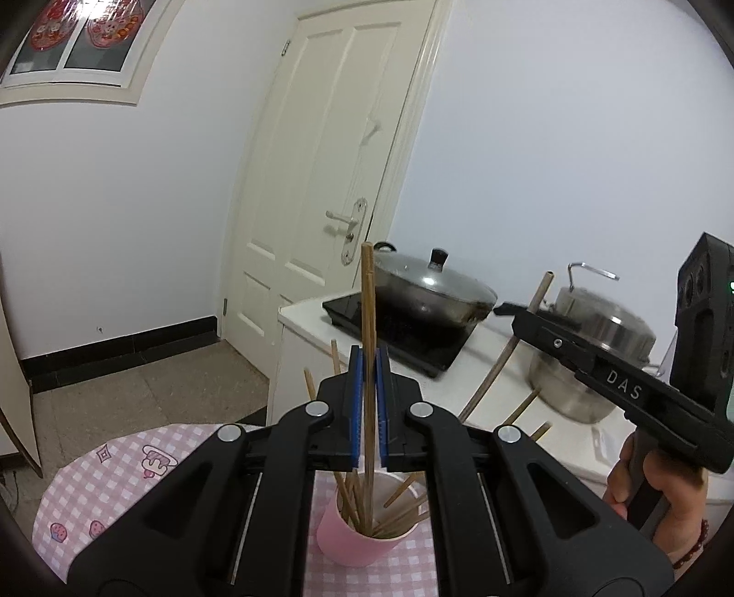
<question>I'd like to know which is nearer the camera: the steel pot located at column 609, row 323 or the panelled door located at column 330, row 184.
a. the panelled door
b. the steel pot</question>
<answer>b</answer>
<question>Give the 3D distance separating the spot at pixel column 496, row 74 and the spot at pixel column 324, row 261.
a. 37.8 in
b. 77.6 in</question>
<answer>a</answer>
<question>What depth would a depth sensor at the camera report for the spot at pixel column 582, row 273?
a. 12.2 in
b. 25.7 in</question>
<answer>b</answer>
